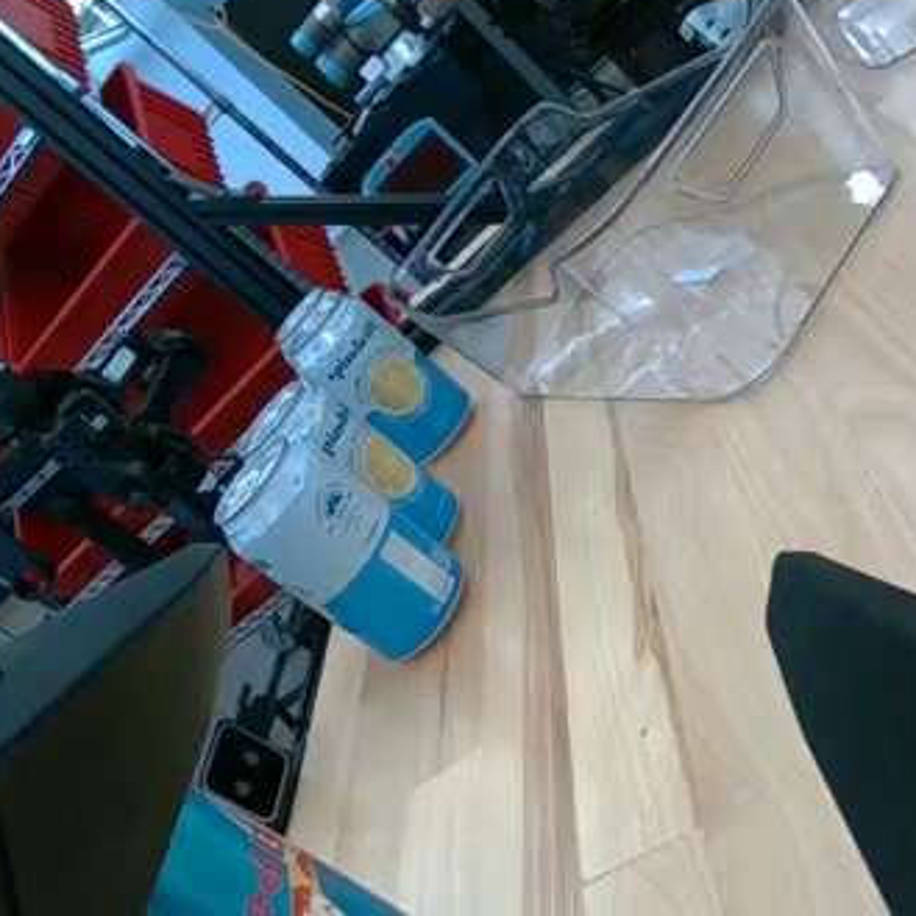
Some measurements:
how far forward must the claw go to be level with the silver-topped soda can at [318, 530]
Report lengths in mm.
286 mm.
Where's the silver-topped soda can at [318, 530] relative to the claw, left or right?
Left.
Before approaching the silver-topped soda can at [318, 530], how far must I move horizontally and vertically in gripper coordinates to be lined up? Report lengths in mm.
58 mm to the left, 144 mm down.
